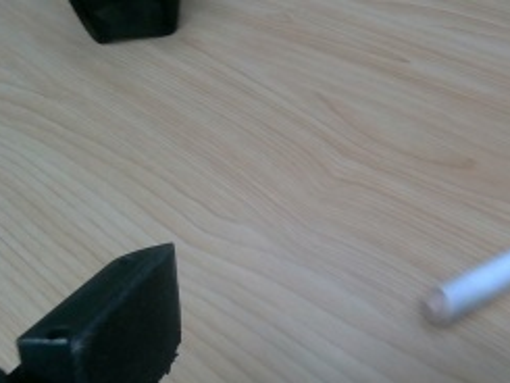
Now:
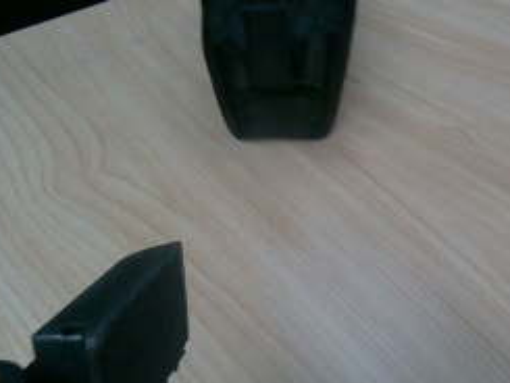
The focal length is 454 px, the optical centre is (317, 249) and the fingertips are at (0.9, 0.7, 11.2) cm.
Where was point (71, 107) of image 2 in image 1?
out of view
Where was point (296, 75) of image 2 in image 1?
out of view
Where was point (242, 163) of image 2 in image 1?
[105, 60]
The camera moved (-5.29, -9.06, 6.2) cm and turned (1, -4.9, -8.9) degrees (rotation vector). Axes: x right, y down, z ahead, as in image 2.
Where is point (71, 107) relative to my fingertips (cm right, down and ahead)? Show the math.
Same point in image 1: out of view, so can't triangulate
Depth by eye ≈ 28.1 cm
Right of the camera ≈ -15.4 cm
Down from the camera ≈ -8.9 cm
Offset = (right, down, depth) − fingertips = (-15.4, -8.9, 28.1) − (0.9, 0.7, 11.2) = (-16.3, -9.6, 16.9) cm
If I closed now, would that point be between the fingertips? no
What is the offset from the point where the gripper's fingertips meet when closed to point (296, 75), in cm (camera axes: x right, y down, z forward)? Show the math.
Same point in image 1: out of view, so can't triangulate
Depth by eye ≈ 22.2 cm
Right of the camera = (x − centre x) × depth ÷ focal length = (296 − 317) × 22.2 ÷ 454 = -1.0 cm
Down from the camera = (y − centre y) × depth ÷ focal length = (75 − 249) × 22.2 ÷ 454 = -8.5 cm
Offset = (right, down, depth) − fingertips = (-1.0, -8.5, 22.2) − (0.9, 0.7, 11.2) = (-1.9, -9.2, 11.0) cm
If I closed now, would that point be between the fingertips? no
